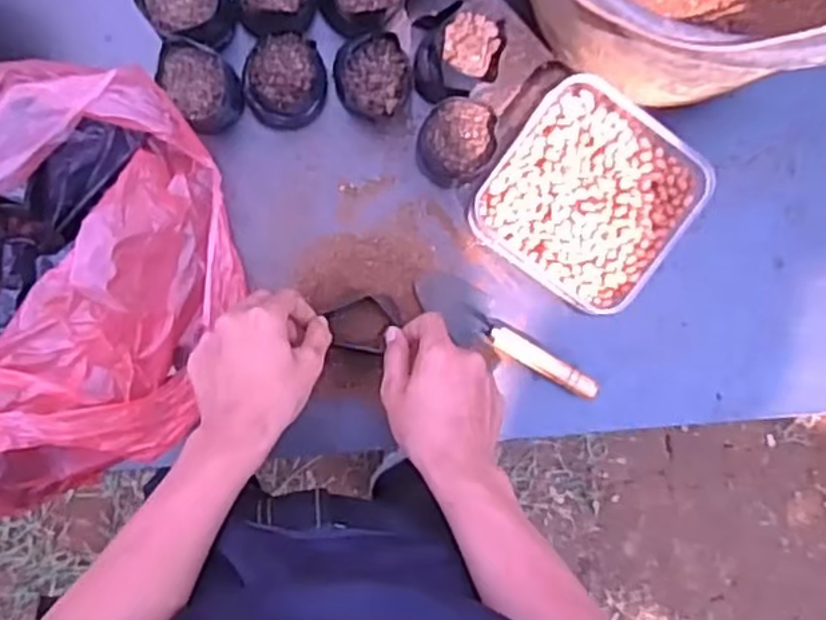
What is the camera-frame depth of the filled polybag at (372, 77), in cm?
66.2
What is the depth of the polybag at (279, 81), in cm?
66.8
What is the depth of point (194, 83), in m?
0.630
